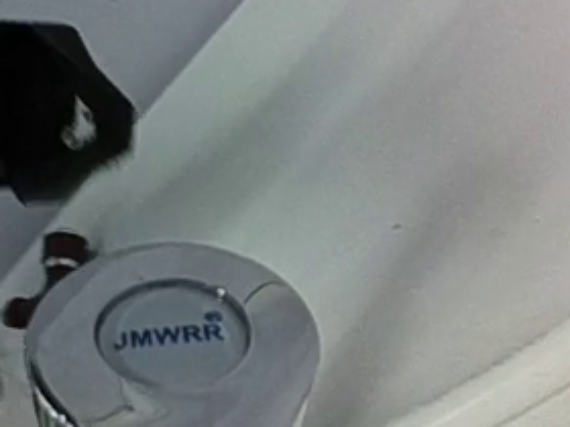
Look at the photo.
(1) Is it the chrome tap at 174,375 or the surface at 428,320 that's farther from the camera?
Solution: surface at 428,320
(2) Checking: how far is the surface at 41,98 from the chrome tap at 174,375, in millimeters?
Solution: 182
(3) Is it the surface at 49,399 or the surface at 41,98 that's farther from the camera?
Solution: surface at 41,98
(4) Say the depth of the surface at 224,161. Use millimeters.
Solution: 540
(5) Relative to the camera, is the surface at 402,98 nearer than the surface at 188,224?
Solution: Yes
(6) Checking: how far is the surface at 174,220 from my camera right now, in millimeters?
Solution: 538
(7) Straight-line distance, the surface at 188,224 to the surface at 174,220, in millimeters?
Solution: 20
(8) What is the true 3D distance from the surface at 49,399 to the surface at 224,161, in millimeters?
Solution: 479
